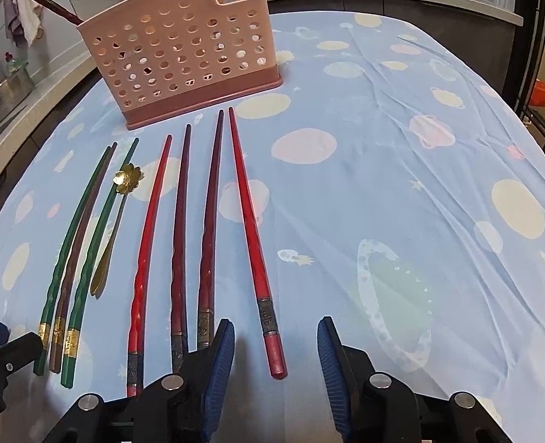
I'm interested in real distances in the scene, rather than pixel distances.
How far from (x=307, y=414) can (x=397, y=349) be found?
5.2cm

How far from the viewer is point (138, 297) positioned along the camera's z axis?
0.16m

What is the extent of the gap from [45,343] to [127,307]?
0.277 feet

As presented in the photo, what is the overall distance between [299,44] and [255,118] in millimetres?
220

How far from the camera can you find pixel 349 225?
0.17m

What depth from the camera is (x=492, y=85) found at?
2.496ft

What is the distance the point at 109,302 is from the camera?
0.525ft

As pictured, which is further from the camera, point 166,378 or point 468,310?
point 468,310

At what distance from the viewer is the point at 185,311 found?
0.484ft

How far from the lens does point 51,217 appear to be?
232 millimetres

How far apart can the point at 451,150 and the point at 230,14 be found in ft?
0.75

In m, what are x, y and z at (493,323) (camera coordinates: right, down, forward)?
(0.118, 0.050, 0.112)

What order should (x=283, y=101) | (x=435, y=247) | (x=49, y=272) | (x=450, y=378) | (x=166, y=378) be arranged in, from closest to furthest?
(x=166, y=378) → (x=450, y=378) → (x=435, y=247) → (x=49, y=272) → (x=283, y=101)

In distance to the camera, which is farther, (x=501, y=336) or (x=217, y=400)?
(x=501, y=336)

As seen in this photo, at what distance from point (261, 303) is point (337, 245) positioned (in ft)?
0.17

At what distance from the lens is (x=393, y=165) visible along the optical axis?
0.19 m

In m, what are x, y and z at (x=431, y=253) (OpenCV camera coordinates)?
(0.090, 0.016, 0.144)

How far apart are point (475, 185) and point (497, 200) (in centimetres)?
2.0

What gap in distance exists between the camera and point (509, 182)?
0.17 metres

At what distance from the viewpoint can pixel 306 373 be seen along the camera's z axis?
0.387 ft

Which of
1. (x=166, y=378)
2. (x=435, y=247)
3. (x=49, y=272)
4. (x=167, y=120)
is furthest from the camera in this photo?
(x=167, y=120)

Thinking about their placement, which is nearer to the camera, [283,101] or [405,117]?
[405,117]

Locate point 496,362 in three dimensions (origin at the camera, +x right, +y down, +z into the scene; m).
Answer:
(0.114, 0.067, 0.099)
